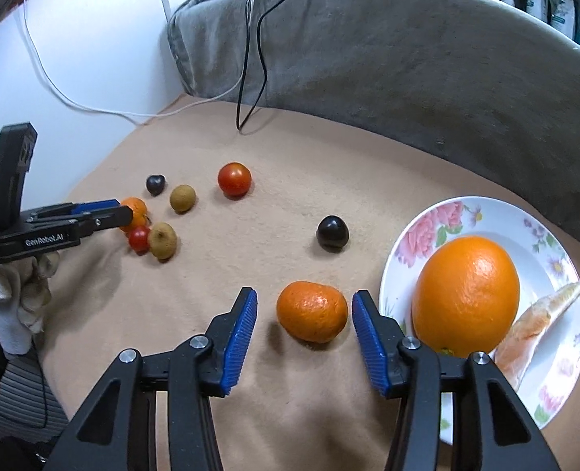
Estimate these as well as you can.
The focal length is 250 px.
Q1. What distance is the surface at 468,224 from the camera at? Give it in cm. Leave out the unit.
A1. 15.2

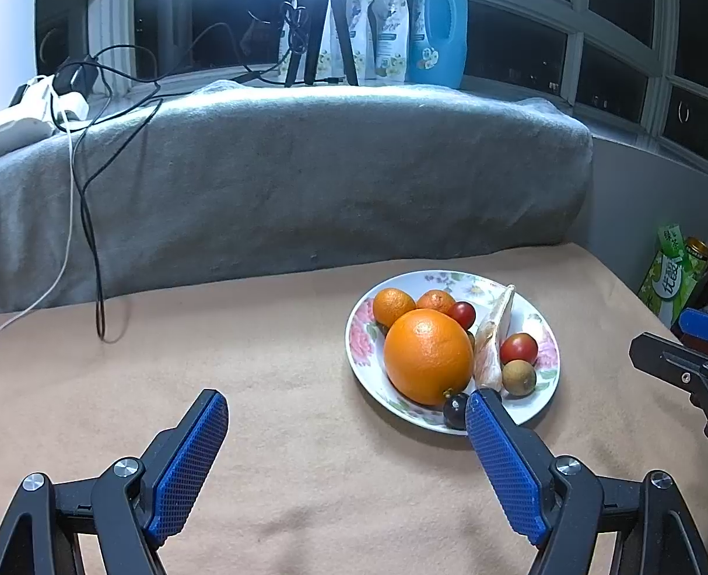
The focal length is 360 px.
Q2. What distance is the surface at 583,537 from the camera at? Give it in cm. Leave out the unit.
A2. 4.7

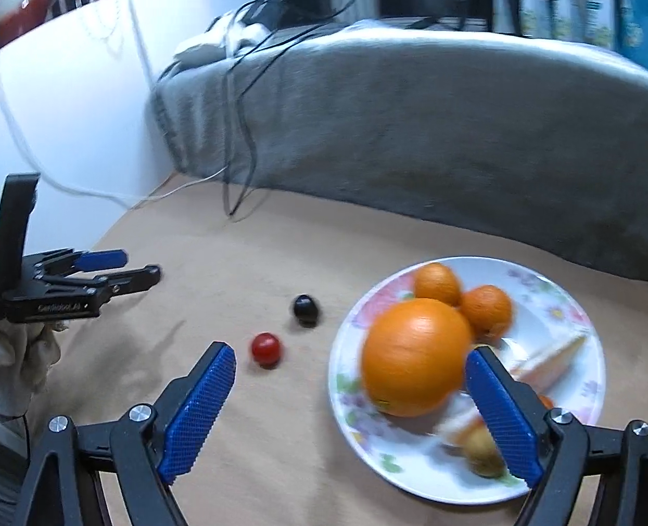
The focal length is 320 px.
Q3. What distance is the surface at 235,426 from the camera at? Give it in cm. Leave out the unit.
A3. 19.9

